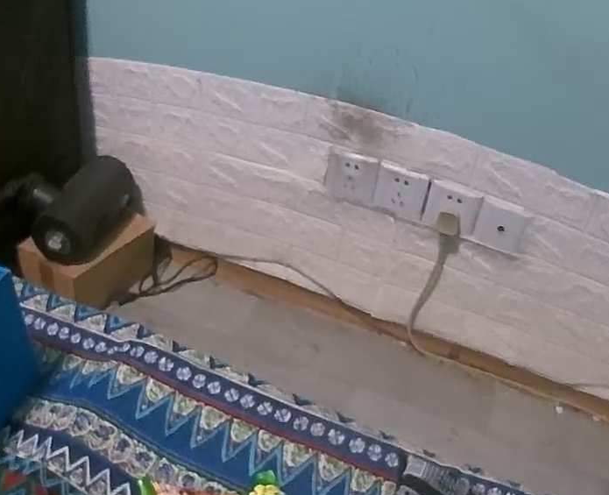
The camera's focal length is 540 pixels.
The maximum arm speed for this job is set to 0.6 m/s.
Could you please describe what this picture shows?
The picture shows the corner of a room with a patterned cloth in the foreground, a dark cylindrical object on a cardboard box, and a row of wall plates with a plug and cord on a white brick-patterned wall below a blue one.

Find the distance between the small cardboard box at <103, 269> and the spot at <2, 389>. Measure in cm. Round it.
about 62 centimetres

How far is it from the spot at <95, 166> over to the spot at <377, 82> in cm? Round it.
about 56 centimetres

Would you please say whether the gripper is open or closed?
It can't be clearly seen.

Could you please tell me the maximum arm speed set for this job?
0.6 m/s

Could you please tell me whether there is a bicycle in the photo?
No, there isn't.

